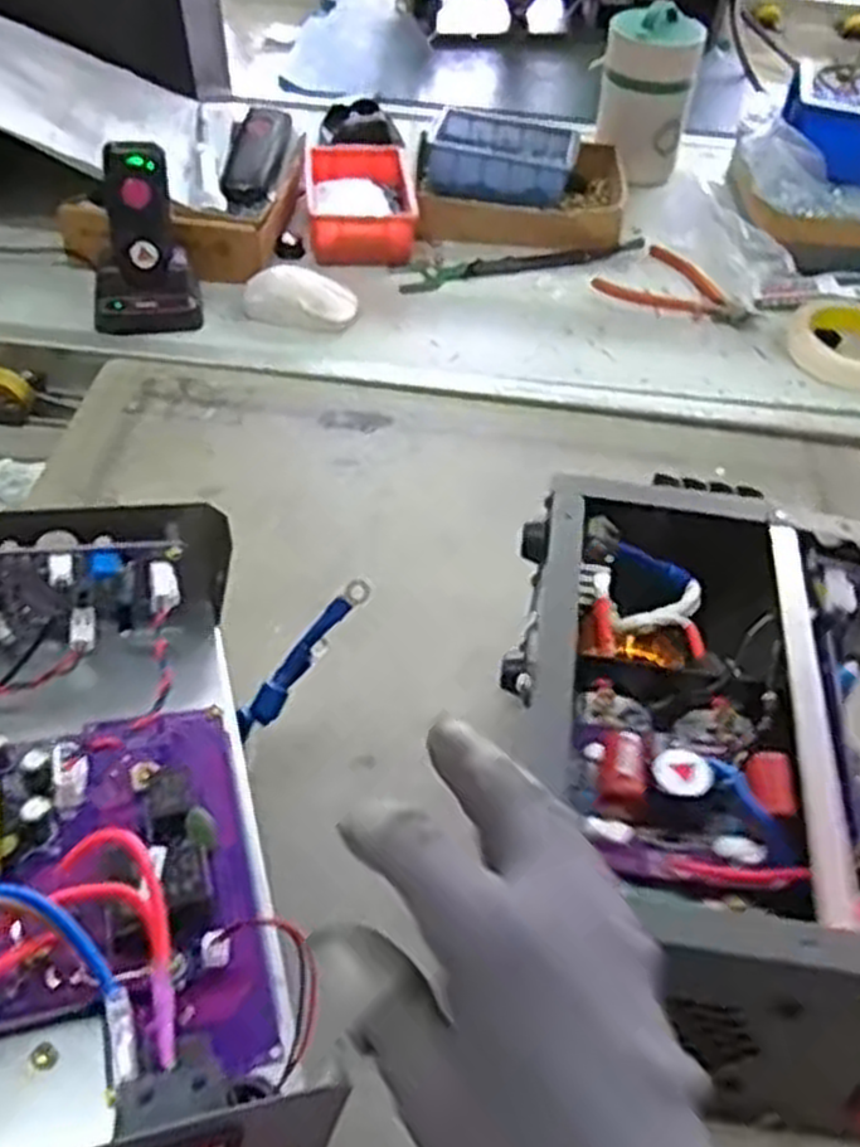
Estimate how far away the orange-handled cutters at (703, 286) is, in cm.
90.9
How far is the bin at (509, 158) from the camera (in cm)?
100.2
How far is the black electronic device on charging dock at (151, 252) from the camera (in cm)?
79.6
